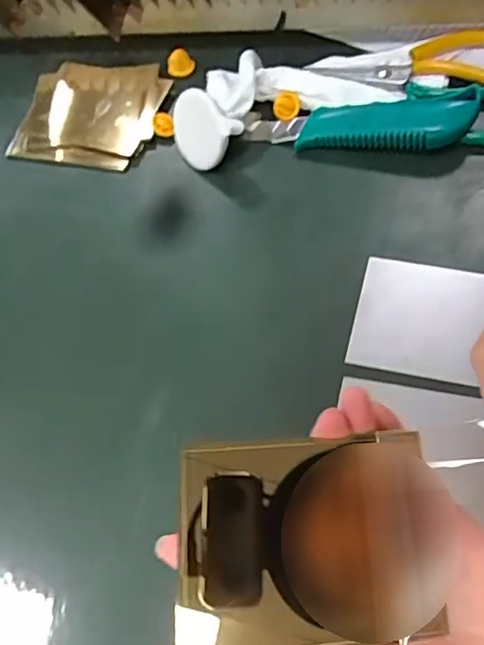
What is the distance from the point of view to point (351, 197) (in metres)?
0.417

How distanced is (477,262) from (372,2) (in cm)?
21.9

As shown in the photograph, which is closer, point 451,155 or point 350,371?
point 350,371

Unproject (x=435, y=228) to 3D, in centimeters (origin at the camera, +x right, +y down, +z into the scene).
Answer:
(13.6, -6.4, 39.3)

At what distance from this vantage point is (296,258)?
1.329ft

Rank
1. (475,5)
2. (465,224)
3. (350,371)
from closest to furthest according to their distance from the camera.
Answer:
1. (350,371)
2. (465,224)
3. (475,5)

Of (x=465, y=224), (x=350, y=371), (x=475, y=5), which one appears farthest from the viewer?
(x=475, y=5)

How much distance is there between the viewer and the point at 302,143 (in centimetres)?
43.8

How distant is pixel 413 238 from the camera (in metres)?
0.392

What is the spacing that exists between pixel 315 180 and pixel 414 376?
0.168m

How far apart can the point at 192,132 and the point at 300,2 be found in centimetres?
13.5

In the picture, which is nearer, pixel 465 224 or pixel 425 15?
pixel 465 224

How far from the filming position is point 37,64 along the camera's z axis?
531 mm

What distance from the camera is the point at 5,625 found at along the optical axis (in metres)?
0.335

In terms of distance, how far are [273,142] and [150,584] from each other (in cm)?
32.2

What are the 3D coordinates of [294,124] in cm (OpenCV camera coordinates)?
(4.3, -14.8, 44.8)

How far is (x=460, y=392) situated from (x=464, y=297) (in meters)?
0.066

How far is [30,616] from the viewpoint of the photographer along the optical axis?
337 mm

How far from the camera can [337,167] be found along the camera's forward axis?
1.404ft

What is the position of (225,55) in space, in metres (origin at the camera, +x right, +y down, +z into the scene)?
(-0.009, -0.224, 0.515)

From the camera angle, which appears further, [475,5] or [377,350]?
[475,5]

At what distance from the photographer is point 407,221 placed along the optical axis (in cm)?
39.8

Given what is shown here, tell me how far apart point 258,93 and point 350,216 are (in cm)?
12.8
